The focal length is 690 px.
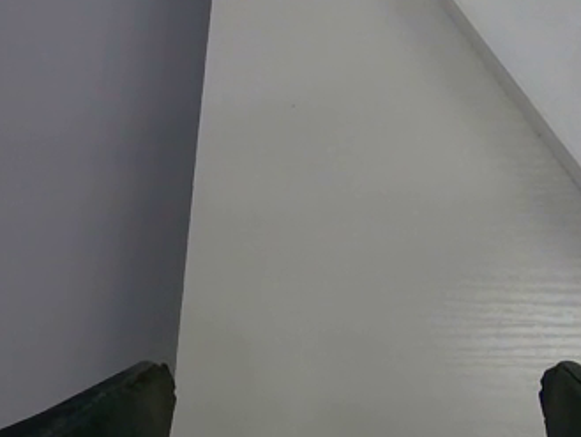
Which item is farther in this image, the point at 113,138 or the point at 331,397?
the point at 113,138

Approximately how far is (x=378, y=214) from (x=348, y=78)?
6.2cm

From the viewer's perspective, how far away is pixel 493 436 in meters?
0.232

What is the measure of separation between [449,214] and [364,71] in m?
0.074

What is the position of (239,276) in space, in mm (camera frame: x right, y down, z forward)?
(-21, 25, 298)

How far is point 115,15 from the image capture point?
0.342 metres

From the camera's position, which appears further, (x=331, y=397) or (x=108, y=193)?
(x=108, y=193)

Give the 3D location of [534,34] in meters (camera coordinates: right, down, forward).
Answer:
(0.092, -0.069, 0.260)

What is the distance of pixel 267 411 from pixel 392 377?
0.055m

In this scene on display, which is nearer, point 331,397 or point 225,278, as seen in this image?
point 331,397

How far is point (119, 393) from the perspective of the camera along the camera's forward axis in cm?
12.4

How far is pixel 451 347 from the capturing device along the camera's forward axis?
24.8cm

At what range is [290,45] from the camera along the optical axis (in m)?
0.315

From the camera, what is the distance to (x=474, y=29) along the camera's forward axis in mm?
257

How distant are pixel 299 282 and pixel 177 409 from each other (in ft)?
0.253

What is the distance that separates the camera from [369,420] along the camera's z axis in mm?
255

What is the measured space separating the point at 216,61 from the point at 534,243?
17.0 centimetres

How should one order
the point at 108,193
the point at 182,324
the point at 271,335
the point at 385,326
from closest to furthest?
the point at 385,326
the point at 271,335
the point at 182,324
the point at 108,193

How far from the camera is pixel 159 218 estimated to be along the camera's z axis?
0.339 meters

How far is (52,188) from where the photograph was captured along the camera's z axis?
30.2 cm

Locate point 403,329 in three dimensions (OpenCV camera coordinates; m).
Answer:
(0.043, 0.042, 0.258)

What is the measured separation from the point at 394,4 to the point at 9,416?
0.743 ft

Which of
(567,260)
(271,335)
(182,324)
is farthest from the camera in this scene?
(182,324)
